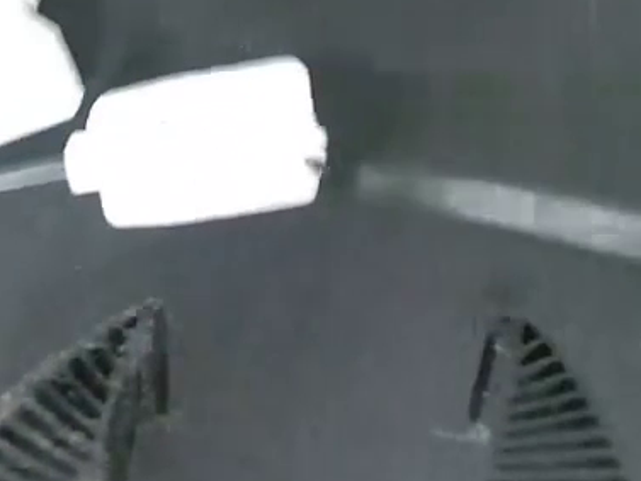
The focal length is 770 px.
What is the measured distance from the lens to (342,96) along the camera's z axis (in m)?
0.194

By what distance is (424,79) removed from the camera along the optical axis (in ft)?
0.642

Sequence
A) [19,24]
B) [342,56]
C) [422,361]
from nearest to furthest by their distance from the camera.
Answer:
[19,24] < [342,56] < [422,361]

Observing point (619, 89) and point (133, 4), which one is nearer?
point (133, 4)

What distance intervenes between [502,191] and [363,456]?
0.083 m

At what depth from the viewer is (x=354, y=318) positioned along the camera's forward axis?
211 millimetres

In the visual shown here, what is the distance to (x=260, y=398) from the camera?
213 mm

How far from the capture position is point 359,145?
0.201 meters

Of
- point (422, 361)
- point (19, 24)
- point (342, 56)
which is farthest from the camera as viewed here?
point (422, 361)

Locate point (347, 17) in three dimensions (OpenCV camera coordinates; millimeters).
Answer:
(7, -54, 188)

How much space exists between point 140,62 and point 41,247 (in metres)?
0.054

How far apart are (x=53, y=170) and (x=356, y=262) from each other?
0.082m

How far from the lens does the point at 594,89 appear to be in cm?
20.7

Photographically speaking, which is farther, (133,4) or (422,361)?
(422,361)

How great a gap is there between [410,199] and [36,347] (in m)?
0.107

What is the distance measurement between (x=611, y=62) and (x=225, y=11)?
99 millimetres

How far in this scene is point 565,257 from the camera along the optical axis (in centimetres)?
21.8

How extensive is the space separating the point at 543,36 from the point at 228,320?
0.354 ft

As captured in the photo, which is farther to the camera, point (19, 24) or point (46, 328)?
point (46, 328)

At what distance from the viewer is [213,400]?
211 millimetres

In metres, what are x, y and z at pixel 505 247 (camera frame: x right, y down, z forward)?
(0.049, 0.002, 0.214)

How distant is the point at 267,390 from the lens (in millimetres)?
213

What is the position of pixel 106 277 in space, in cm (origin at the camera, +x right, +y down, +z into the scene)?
(-5.6, 1.0, 19.7)
